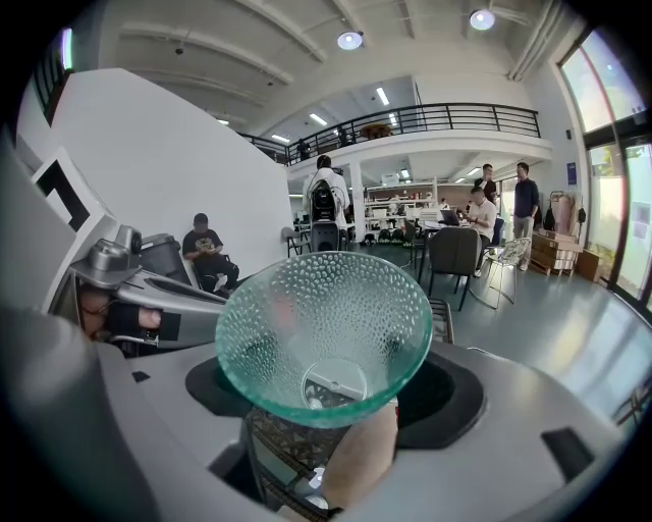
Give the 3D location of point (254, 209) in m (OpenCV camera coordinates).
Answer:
(-1.232, -0.863, 2.395)

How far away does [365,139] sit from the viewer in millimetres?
3492

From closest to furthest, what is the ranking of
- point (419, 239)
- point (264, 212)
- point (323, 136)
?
point (419, 239)
point (264, 212)
point (323, 136)

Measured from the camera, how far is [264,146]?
3.733m

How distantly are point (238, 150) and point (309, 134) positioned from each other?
3451mm

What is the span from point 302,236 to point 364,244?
5.955 feet

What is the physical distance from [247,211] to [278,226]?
72.5 centimetres

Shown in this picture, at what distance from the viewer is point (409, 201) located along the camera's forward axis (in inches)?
136.73

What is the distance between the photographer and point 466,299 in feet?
4.368

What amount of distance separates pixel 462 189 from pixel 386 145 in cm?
229.0

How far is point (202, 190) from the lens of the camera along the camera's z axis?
163.1cm

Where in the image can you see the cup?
(326,332)

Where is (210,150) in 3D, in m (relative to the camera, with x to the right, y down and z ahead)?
(-1.671, -1.579, 1.607)

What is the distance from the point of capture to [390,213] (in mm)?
3813

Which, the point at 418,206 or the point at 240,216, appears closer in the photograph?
the point at 240,216

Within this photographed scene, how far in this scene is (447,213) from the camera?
1.680 m

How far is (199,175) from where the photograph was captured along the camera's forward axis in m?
1.557

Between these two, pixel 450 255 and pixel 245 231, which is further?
pixel 245 231
